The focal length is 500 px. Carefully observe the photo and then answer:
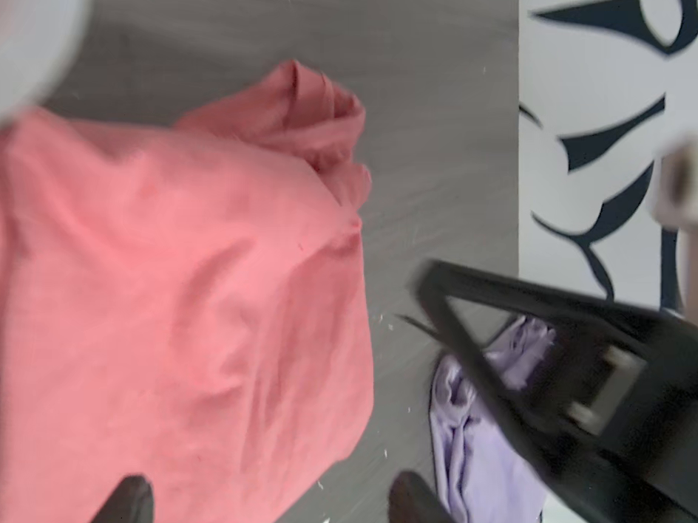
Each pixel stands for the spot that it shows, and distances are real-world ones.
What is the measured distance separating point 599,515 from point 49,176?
0.630ft

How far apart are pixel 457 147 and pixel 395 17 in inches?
5.58

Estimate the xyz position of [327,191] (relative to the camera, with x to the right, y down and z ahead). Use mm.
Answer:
(-12, -35, 258)

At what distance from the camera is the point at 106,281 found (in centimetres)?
16.4

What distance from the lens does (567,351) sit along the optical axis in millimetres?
181

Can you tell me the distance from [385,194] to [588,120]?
0.35 meters

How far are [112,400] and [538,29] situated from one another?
2.046 feet

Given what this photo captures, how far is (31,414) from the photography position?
152mm

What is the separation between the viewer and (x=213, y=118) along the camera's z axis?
0.817 ft

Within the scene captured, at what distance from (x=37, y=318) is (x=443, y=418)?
1.298 feet

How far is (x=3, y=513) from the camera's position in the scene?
15.0 centimetres

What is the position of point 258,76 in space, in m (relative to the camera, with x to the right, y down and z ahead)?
(-0.053, -0.101, 0.278)

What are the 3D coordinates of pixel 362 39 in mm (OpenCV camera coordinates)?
(8, -151, 356)

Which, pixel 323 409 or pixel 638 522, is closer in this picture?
pixel 638 522

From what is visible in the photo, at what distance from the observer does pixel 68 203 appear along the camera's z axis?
0.466 ft

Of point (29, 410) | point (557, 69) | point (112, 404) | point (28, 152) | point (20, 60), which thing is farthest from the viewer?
point (557, 69)

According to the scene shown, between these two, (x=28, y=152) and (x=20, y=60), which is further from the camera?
(x=28, y=152)

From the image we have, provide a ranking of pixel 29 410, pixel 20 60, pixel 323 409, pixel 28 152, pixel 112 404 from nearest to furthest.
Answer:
pixel 20 60 < pixel 28 152 < pixel 29 410 < pixel 112 404 < pixel 323 409

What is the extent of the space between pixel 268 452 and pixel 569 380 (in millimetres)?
142

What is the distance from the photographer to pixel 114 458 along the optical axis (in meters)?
0.18

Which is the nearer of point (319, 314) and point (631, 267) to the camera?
point (319, 314)

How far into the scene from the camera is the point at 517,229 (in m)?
0.63

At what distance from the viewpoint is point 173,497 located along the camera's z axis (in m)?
0.21
